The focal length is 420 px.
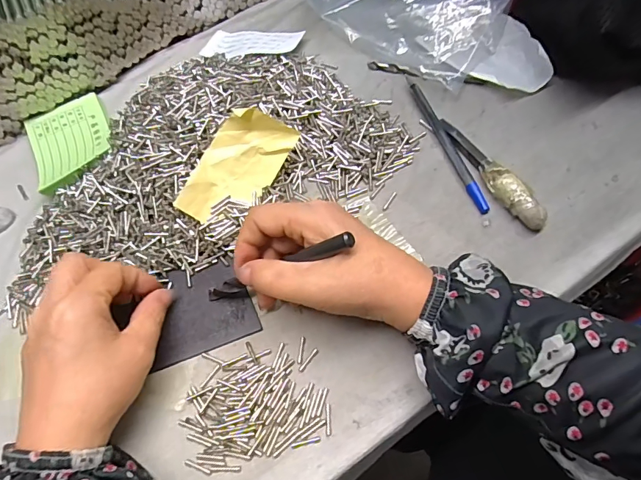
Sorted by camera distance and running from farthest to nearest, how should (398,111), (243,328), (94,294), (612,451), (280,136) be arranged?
(398,111), (280,136), (243,328), (94,294), (612,451)

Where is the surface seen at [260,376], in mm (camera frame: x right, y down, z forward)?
(-38, 88, 271)

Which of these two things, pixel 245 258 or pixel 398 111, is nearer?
pixel 245 258

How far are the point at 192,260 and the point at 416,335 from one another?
16.7 cm

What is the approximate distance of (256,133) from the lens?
316mm

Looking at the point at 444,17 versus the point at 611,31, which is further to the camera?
the point at 444,17

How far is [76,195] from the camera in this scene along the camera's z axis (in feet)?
1.067

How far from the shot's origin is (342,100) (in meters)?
0.351

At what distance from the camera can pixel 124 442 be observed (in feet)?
0.848

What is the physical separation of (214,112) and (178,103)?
3.2 centimetres

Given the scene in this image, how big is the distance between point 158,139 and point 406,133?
0.647 ft

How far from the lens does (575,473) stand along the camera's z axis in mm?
240

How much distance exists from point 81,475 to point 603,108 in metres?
0.427

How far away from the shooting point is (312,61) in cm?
39.0

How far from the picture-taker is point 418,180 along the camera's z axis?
0.327m

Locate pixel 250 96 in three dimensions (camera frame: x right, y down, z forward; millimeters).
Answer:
(-57, -117, 346)

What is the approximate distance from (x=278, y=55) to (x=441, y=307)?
277mm

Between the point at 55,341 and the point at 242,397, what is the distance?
110 mm

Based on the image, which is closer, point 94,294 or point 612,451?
point 612,451

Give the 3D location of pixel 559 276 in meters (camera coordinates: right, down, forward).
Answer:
(0.160, 0.024, 0.283)

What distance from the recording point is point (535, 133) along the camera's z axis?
33.7cm

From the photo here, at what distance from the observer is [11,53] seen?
1.109 feet

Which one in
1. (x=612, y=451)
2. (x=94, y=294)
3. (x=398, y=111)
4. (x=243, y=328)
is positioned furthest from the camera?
(x=398, y=111)
